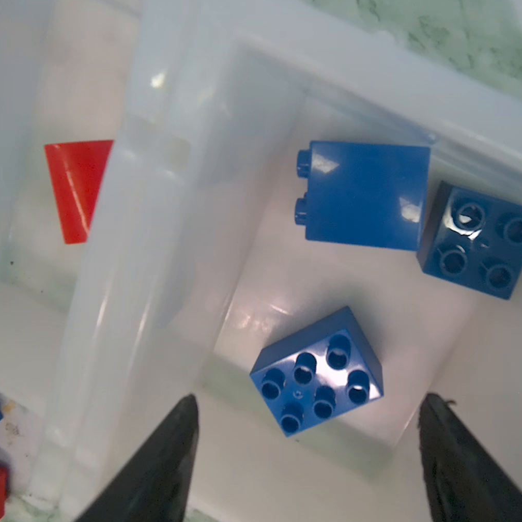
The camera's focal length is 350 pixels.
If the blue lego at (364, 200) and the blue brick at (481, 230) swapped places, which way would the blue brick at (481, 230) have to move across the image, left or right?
left

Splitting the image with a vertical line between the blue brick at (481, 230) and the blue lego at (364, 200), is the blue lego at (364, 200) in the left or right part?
left

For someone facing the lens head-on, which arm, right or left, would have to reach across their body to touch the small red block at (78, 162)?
left

